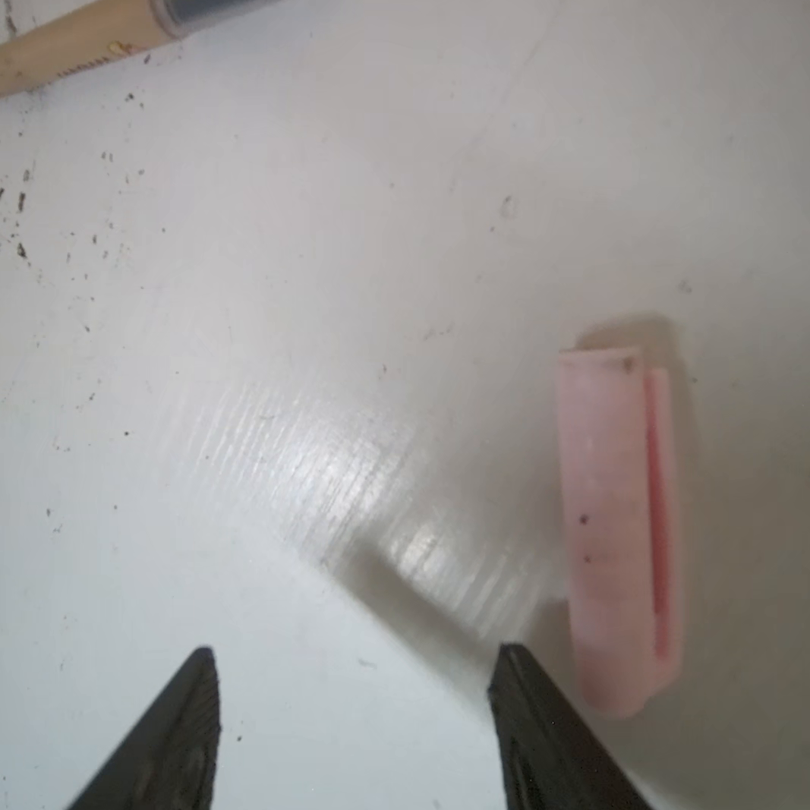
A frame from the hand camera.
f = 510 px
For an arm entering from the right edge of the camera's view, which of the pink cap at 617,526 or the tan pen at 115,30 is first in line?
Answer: the pink cap
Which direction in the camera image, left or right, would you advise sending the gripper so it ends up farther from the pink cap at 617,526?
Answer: left
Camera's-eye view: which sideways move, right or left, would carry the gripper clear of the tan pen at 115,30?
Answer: right
